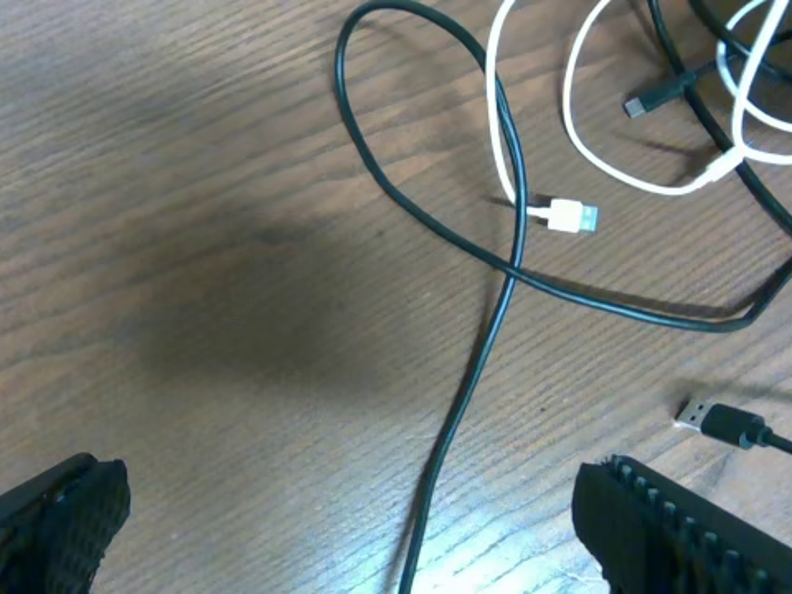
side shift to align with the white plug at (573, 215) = right 100 mm
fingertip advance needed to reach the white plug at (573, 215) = 167 mm
